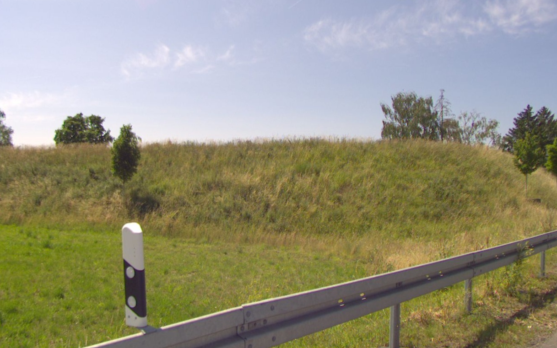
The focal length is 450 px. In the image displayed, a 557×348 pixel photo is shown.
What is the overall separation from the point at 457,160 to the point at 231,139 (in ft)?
58.8

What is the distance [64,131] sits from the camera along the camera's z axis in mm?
54328

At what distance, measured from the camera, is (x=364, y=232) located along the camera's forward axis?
27.8 m

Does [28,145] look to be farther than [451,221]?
Yes

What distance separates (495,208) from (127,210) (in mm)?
25292

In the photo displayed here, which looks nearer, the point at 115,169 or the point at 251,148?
the point at 115,169

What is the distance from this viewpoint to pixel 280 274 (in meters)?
17.6

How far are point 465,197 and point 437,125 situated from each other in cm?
5114

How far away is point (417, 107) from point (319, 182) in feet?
183

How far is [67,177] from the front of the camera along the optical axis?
115ft

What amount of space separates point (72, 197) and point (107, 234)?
6921 millimetres

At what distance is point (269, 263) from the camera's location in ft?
66.0

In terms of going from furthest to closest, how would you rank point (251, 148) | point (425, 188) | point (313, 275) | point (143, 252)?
point (251, 148), point (425, 188), point (143, 252), point (313, 275)

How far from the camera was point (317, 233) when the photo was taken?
90.2 ft

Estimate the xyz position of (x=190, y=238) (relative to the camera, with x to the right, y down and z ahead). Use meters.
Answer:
(-5.36, 3.81, 27.18)

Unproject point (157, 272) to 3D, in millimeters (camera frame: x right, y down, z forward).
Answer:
(-4577, 3615, 16747)

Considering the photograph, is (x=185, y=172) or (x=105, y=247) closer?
(x=105, y=247)

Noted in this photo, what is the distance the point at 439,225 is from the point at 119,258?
19187 mm

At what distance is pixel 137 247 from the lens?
23.1 meters

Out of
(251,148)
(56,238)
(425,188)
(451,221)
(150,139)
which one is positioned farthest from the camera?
(150,139)

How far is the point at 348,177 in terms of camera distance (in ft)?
106

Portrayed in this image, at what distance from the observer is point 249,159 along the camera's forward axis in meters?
34.6

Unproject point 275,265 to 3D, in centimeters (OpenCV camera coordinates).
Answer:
(-15, 375, 1928)
